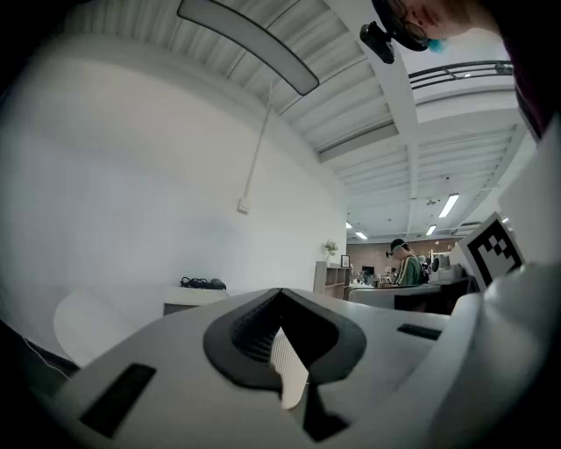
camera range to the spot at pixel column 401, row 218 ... 11.1 ft
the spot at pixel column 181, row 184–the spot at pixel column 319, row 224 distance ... 4.7 ft
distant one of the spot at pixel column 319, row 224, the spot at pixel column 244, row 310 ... the spot at pixel column 319, row 224
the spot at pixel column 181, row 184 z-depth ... 2.1 ft
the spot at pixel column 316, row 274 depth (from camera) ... 4.7 ft
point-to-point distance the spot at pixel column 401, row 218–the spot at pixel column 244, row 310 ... 16.9 ft
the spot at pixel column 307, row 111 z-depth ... 4.1 ft
